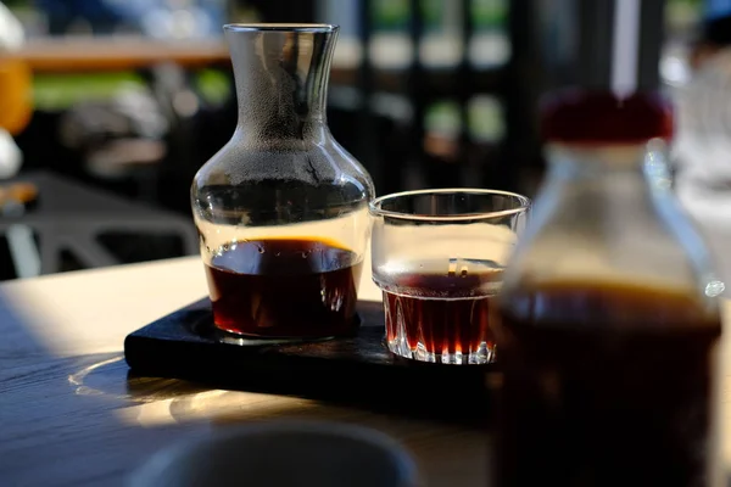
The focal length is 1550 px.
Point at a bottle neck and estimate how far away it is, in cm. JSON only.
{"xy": [610, 166], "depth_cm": 54.4}
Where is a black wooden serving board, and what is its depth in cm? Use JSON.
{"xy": [307, 368], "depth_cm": 70.9}
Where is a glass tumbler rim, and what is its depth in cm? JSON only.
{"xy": [448, 217], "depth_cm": 71.2}
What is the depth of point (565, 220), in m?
0.55
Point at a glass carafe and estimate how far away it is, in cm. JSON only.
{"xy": [282, 195], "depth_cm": 76.9}
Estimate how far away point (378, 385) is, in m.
0.70
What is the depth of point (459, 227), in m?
0.72
